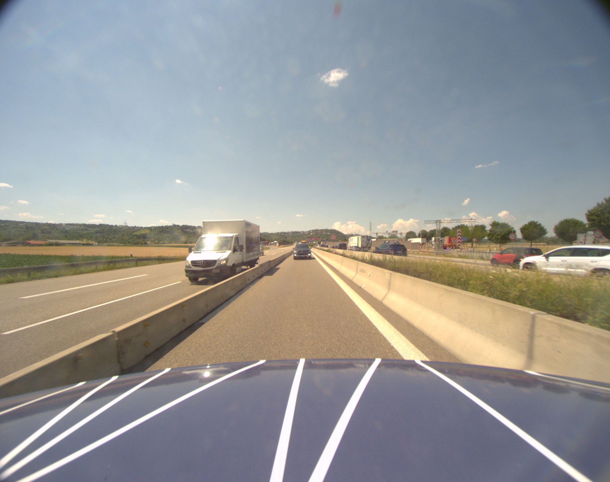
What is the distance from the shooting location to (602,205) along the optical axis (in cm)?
4065

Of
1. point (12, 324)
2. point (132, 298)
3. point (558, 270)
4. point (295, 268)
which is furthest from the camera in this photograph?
point (295, 268)

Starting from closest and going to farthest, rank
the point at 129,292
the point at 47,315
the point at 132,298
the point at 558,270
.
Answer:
1. the point at 47,315
2. the point at 132,298
3. the point at 129,292
4. the point at 558,270

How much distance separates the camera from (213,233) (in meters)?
11.9

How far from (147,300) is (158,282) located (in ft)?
14.3

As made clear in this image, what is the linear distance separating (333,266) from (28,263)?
43.1 metres

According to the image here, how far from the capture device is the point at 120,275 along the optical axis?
47.8 feet

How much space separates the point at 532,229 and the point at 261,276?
4177 inches

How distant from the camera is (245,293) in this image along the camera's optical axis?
8030 millimetres

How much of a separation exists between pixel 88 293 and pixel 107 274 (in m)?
8.17

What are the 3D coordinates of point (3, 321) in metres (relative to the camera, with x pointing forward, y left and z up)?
(5.36, 7.39, -1.98)

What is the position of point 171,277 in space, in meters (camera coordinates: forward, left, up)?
(12.95, 7.81, -2.13)

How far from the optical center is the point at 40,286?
10813 mm

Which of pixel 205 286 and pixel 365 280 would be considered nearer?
pixel 365 280

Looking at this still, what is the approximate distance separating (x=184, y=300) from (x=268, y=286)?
3.09m

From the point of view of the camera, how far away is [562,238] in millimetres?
69840

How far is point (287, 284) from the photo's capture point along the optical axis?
9.50m

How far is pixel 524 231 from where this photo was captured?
8095 centimetres

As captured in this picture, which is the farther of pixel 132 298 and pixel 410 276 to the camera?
pixel 132 298

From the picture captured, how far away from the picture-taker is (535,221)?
79.6m

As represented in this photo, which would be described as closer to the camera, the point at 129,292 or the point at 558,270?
the point at 129,292

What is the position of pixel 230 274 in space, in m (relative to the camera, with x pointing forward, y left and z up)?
(9.84, 3.32, -1.49)

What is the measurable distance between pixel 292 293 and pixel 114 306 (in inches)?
214
